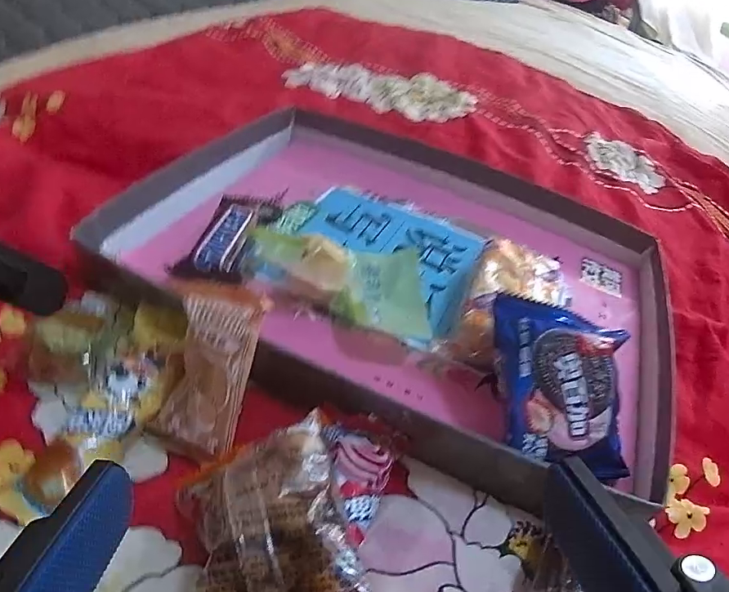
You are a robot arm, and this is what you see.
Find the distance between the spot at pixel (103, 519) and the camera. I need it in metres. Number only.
0.088
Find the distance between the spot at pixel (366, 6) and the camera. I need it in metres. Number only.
0.836
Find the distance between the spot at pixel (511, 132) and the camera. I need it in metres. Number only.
0.451
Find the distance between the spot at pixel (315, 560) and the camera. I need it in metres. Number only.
0.132
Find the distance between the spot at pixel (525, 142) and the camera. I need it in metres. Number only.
0.436
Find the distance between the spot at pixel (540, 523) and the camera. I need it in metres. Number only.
0.181
